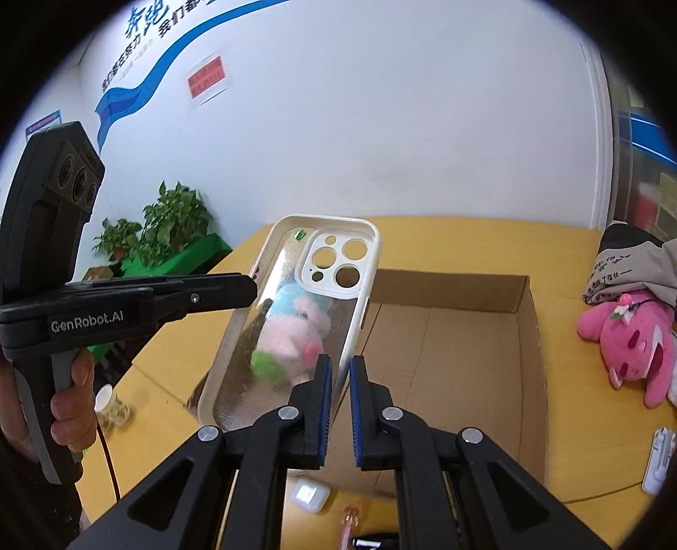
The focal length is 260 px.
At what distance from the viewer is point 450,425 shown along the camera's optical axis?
27.9 cm

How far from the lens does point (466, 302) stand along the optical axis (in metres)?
0.419

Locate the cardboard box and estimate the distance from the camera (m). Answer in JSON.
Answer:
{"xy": [466, 339], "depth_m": 0.381}

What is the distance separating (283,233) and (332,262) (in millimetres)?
44

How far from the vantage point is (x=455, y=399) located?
30.6 cm

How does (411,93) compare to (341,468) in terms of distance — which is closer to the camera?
(341,468)

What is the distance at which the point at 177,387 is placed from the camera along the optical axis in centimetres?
42.9

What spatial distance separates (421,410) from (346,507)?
0.160m

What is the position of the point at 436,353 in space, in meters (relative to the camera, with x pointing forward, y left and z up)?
(0.375, -0.148, -0.095)

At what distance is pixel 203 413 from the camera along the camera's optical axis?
127 millimetres

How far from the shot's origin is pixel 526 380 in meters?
0.276

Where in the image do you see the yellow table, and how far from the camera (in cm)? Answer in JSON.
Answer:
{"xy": [466, 241], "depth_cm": 63.0}

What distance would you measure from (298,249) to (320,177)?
0.797 meters

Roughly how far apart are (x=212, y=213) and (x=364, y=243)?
1267mm

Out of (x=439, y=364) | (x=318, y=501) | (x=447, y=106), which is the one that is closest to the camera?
(x=318, y=501)

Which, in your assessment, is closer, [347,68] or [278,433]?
[278,433]

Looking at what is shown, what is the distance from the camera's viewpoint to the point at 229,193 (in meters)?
1.048

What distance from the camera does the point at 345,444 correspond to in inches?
11.58

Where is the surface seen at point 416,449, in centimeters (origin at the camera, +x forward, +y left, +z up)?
(6.0, -2.1, -4.3)
